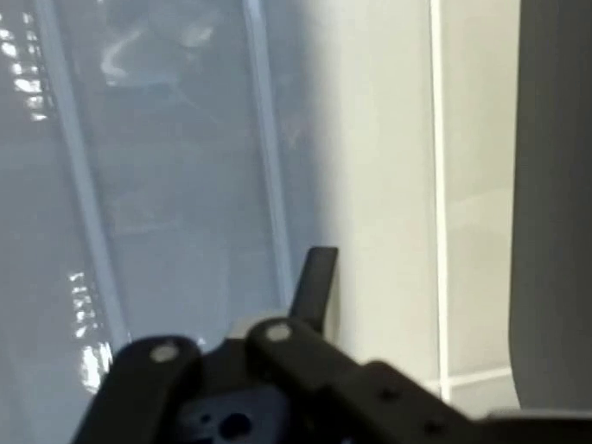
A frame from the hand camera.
(1) Under 7 inches from the camera, the spot at pixel x=55, y=421?
Solution: no
(2) Under 20 inches from the camera, the spot at pixel x=391, y=190?
Solution: yes
(3) Under 7.8 inches from the camera, the spot at pixel x=264, y=258?
Solution: no
(4) Under 6.6 inches from the camera, the spot at pixel x=261, y=115?
Solution: no
(5) Under 7 inches from the camera, the spot at pixel x=97, y=9?
Solution: no
(6) Under 20 inches from the camera, the spot at pixel x=360, y=256?
Solution: yes
